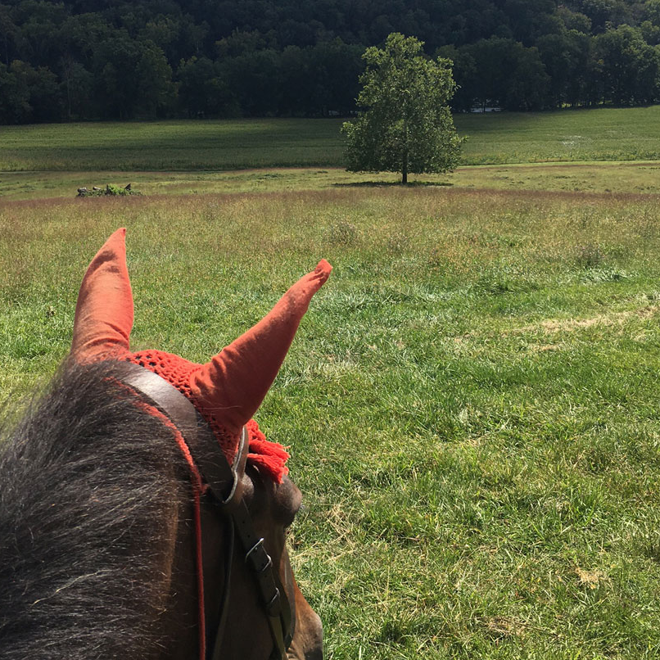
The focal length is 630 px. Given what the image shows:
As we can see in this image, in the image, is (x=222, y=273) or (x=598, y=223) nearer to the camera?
(x=222, y=273)

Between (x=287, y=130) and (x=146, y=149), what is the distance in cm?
2246

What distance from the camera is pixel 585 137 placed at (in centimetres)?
6588

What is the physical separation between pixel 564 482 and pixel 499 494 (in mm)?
446

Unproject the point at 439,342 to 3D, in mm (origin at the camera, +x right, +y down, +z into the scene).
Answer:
(1196, 135, 6918)

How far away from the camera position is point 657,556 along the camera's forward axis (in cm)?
340

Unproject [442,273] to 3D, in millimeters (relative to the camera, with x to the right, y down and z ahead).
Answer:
(1805, -917, 10105)

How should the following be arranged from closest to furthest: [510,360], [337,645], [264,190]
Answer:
[337,645], [510,360], [264,190]

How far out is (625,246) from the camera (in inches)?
464

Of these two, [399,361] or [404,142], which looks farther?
[404,142]

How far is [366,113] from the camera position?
36569mm

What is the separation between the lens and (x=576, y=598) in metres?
3.11

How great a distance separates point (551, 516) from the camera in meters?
3.74

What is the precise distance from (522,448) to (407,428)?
2.77 feet

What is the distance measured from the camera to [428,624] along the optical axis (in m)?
2.95

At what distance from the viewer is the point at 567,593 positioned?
3.15 meters

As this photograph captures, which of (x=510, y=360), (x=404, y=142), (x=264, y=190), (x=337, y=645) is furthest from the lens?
(x=404, y=142)

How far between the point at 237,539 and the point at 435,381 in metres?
4.65

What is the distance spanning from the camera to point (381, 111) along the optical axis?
3555 centimetres

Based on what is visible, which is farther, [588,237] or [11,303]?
[588,237]

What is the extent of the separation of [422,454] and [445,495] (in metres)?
0.53

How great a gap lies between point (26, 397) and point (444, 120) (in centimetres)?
3782

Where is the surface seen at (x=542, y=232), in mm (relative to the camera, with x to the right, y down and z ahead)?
(4459, -2042, 13213)
